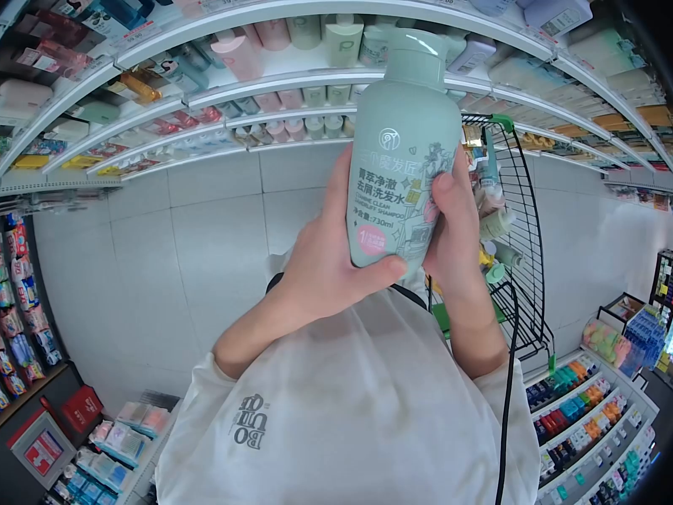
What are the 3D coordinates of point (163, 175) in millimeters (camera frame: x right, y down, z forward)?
(-1083, -503, 1317)

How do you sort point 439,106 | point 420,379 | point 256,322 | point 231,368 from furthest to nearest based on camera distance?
point 231,368 > point 256,322 > point 420,379 > point 439,106

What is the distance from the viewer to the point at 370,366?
0.235 m

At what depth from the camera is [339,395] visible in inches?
8.15

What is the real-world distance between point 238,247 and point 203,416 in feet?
4.249

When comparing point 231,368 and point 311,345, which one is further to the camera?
point 231,368

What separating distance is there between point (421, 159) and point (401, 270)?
0.268ft

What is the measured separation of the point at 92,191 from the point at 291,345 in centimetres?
161.3

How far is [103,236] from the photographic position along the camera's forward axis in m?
1.329

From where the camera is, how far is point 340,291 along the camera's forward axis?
0.215 metres

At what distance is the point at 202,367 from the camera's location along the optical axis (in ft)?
0.941

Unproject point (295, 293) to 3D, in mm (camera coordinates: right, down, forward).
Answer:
(-37, 38, 232)

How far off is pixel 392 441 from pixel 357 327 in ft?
0.464

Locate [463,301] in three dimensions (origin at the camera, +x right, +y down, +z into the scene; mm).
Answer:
(130, 49, 237)

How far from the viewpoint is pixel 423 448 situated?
154 mm

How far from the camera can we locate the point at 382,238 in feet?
0.633

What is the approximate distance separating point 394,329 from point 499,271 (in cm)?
67.8

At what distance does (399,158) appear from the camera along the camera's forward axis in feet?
0.517

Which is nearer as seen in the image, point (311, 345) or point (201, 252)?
point (311, 345)

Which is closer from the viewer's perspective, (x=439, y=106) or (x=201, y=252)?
(x=439, y=106)

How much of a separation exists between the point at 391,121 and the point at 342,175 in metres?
0.067

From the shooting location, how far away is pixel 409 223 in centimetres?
18.3

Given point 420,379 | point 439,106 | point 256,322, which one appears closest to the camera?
point 439,106
